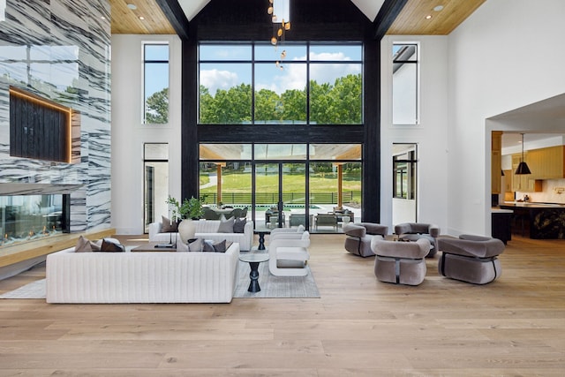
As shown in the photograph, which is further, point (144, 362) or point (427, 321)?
point (427, 321)

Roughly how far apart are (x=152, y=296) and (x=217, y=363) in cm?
168

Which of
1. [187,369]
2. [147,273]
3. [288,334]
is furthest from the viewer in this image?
[147,273]

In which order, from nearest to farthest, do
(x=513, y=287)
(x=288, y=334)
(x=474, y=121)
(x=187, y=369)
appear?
(x=187, y=369)
(x=288, y=334)
(x=513, y=287)
(x=474, y=121)

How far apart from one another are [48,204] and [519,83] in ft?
33.7

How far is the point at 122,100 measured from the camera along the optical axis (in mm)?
9438

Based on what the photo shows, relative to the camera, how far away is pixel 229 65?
9656 millimetres

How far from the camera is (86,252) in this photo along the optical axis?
4059mm

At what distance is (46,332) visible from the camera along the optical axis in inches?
128

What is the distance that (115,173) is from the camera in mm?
9430

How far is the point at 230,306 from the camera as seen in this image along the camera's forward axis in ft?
12.8

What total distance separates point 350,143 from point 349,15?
385 cm

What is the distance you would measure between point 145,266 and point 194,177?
5812 mm

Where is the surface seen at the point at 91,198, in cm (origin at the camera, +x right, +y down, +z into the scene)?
(-452, 23, 741)

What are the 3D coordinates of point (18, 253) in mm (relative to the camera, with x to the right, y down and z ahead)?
(-4298, 1065, 5109)

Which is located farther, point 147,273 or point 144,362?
point 147,273

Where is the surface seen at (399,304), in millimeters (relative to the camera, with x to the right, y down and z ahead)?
(1508, 1491, 4039)

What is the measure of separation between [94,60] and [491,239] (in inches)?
356

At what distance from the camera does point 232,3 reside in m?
9.41

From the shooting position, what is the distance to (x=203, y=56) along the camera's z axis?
9656 mm

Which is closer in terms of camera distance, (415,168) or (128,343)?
(128,343)

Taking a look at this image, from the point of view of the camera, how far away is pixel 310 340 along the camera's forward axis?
3094 mm

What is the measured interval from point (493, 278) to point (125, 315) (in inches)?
203
